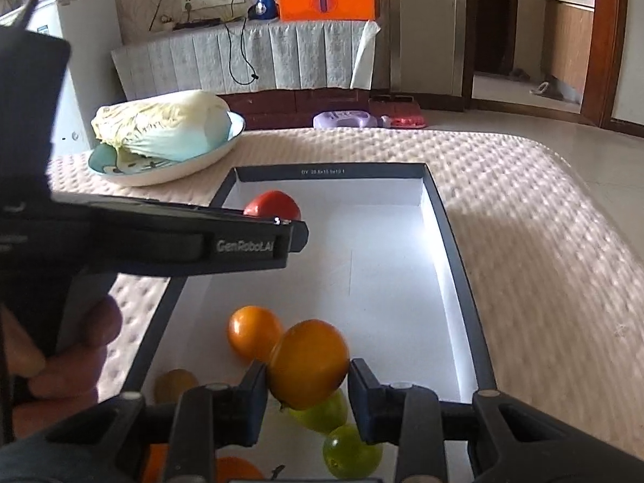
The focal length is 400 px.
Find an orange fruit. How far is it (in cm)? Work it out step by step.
Location: (309, 362)
Edge pixels: (283, 402), (333, 327)
Size in the image = sqrt((333 - 283)^2 + (402 - 327)^2) = 90 px
True size ≈ 3.2 cm
Depth = focal length * true size / size in the image = 400 * 3.2 / 90 = 14.2 cm
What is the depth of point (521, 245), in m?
0.303
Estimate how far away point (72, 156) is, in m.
0.547
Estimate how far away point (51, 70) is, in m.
0.095
